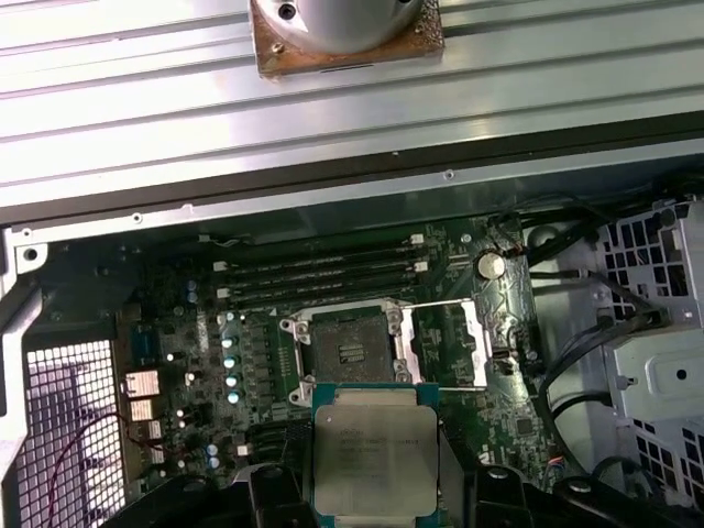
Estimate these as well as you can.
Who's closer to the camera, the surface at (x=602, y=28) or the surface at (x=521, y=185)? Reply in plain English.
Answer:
Checking the surface at (x=602, y=28) against the surface at (x=521, y=185), the one with less depth is the surface at (x=521, y=185).
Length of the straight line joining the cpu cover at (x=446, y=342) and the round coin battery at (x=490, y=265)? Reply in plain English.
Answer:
A string stretched from the cpu cover at (x=446, y=342) to the round coin battery at (x=490, y=265) would measure 67 mm.
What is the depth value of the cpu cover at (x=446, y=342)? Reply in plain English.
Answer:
The cpu cover at (x=446, y=342) has a depth from the camera of 331 mm.
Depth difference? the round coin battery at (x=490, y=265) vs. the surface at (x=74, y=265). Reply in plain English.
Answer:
Relative to the surface at (x=74, y=265), the round coin battery at (x=490, y=265) is further back by 103 mm.
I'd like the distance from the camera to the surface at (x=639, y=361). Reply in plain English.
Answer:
The distance between the lens and the surface at (x=639, y=361) is 247 mm.
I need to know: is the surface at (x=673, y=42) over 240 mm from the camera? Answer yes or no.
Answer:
Yes
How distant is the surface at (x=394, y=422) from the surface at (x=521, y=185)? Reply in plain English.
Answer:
The distance from the surface at (x=521, y=185) to the surface at (x=394, y=422) is 164 mm.
